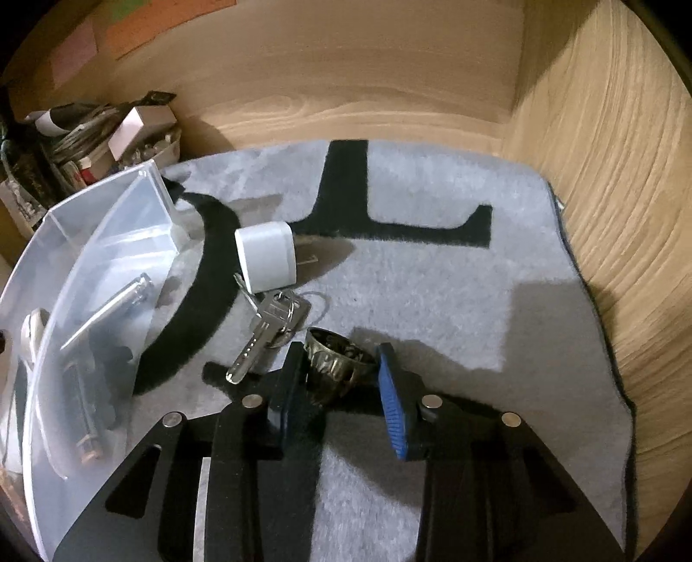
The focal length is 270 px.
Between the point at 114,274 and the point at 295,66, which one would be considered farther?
the point at 295,66

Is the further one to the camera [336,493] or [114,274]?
[114,274]

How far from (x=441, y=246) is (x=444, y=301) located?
46 mm

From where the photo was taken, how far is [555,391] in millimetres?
104

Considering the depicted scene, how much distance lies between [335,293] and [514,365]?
0.112 meters

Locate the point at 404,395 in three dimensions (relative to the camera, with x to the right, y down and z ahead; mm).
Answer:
(21, 35, 79)

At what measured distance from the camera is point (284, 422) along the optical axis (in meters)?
0.068

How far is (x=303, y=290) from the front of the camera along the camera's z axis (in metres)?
0.159

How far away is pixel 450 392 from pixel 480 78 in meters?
0.319

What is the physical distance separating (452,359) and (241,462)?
0.368 ft

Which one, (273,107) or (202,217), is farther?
(273,107)

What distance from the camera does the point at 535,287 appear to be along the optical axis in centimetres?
14.7

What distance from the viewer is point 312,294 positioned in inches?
6.16

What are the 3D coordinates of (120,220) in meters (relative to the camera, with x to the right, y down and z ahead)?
(-0.187, -0.056, 0.166)

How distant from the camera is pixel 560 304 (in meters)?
0.136

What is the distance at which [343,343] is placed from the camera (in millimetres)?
122

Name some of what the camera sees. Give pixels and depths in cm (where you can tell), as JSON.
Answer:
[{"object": "white charger plug", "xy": [266, 255], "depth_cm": 13.8}, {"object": "bin", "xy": [82, 268]}, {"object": "dark brass-coloured cup", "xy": [335, 365], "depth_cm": 10.2}]

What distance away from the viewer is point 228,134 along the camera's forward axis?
291 mm
